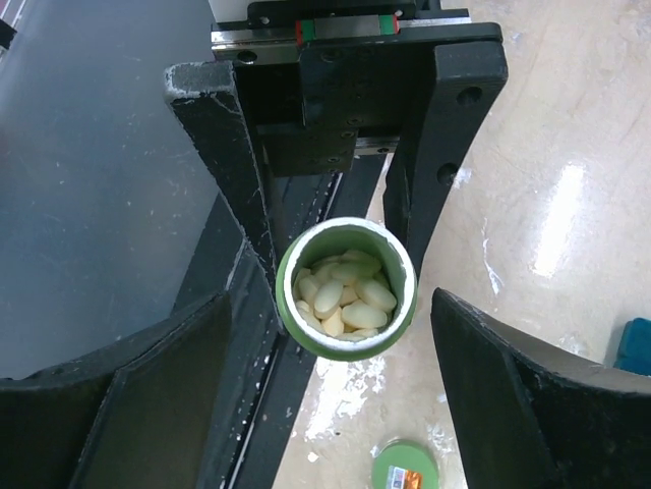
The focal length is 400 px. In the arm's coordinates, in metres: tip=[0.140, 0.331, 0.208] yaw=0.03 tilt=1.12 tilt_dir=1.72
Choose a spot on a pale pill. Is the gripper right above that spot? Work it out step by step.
Pale pill: at (329, 295)
Where the gripper would land: (329, 298)
Error right in the picture ~ 0.002 m
Error up in the picture ~ 0.000 m
Picture right, in the arm's axes = (cos(yaw), sin(yaw)) = (cos(0.03), sin(0.03)) = (1.000, 0.030)
Picture up, in the arm's axes = (-sin(yaw), cos(yaw)) = (-0.030, 1.000)
Move = error right * picture right + error up * picture up = 0.002 * (1.000, 0.030) + 0.000 * (-0.030, 1.000) = (0.002, 0.000) m
New position = tip + move = (0.140, 0.331) + (0.002, 0.000) = (0.142, 0.331) m
Length of the move = sqrt(0.002**2 + 0.000**2) = 0.002 m
Lined up (within 0.02 m)? 0.002 < 0.02, so yes
